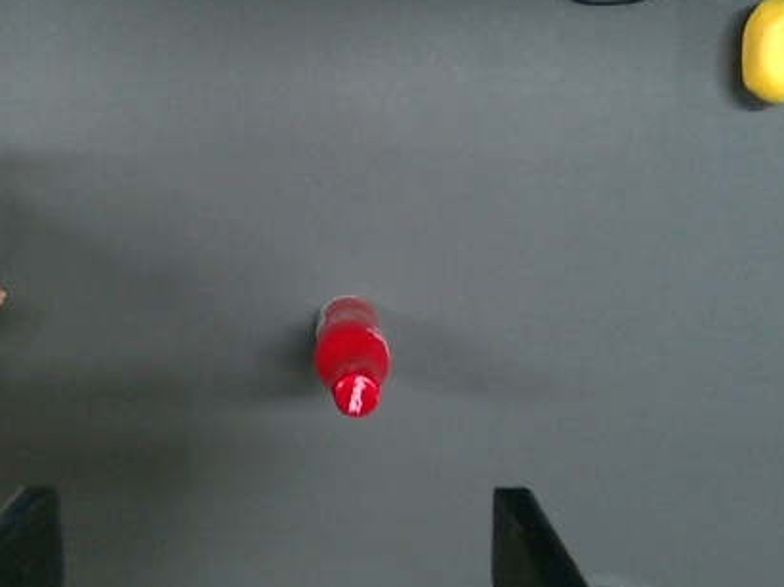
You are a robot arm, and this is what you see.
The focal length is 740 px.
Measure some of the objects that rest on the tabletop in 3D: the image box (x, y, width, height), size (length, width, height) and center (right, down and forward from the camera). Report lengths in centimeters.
- red bottle: [315, 297, 76, 120], [4.8, 4.0, 18.9], [-3.0, 3.4, 52.8] cm

